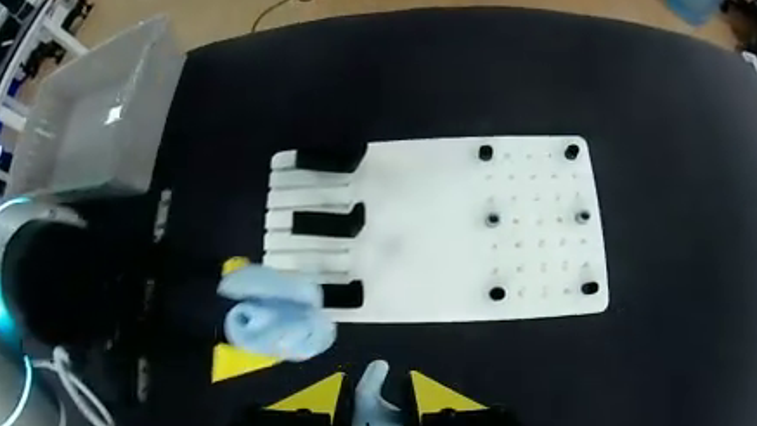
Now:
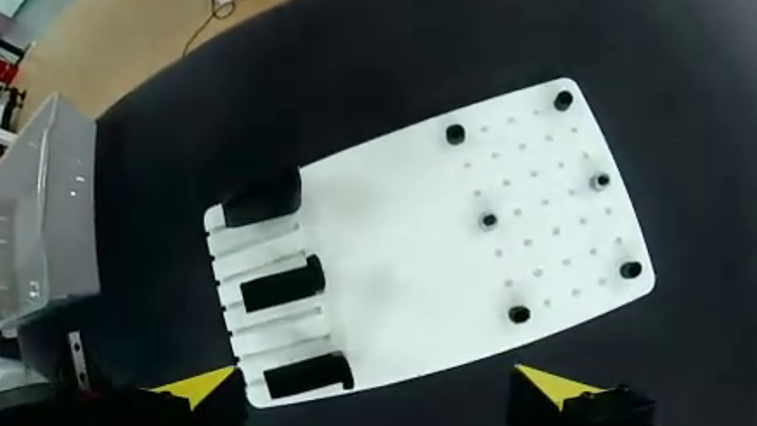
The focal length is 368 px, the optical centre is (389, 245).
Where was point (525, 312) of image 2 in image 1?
[502, 293]
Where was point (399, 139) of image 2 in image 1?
[444, 144]
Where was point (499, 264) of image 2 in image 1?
[492, 254]
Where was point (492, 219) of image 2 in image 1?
[496, 219]
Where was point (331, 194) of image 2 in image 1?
[381, 169]
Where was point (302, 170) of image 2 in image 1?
[369, 144]
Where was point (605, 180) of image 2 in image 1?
[586, 217]
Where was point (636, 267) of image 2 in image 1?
[594, 287]
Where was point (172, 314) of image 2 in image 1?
[215, 226]
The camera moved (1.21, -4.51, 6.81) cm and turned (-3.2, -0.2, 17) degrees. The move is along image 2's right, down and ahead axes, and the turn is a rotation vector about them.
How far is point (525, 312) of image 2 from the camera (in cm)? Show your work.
Match in image 1: (502, 293)
Lens distortion: too large to triangulate
Depth ≈ 20.3 cm
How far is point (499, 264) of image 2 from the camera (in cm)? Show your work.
Match in image 1: (492, 254)
Lens distortion: small
Without the rotation = (492, 254) rotated by (3.2, 0.2, -17) degrees = (489, 203)
Disparity in y = 203 - 264 = -61 px
Pixels from centre = 203 - 245 = -42 px
Depth = (focal length * move down - pixels from centre * move ahead) / disparity = (368 * (-4.51) - (-42) * 6.81) / (-61) = (-1659.68 - (-286.02)) / (-61) = -1373.66 / (-61) = 22.5 cm
